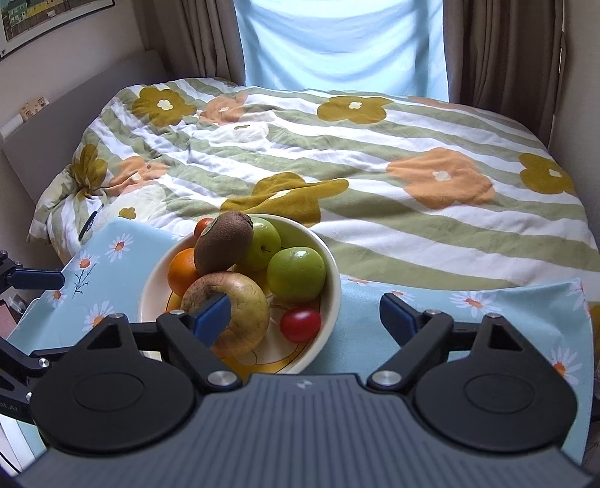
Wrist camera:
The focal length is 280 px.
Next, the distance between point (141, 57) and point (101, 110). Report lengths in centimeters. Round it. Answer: Approximately 44 cm
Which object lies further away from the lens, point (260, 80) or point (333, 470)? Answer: Point (260, 80)
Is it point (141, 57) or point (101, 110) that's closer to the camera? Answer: Point (101, 110)
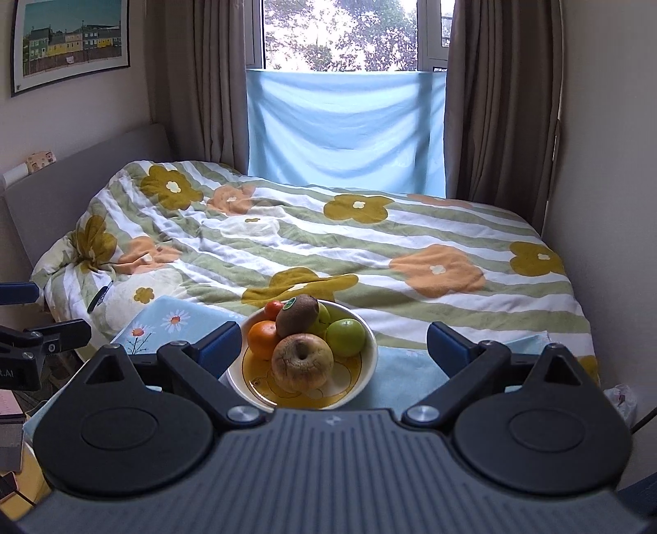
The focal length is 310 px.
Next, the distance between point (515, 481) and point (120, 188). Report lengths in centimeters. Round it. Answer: Approximately 146 cm
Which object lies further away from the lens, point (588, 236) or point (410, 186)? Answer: Point (410, 186)
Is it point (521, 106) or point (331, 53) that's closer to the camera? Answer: Point (521, 106)
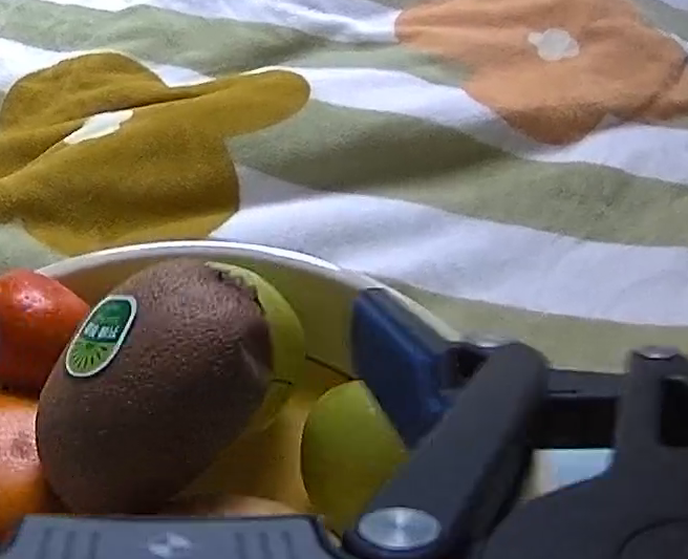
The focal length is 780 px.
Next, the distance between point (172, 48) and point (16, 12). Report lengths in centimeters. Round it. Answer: Approximately 17 cm
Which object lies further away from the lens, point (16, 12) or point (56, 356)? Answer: Point (16, 12)
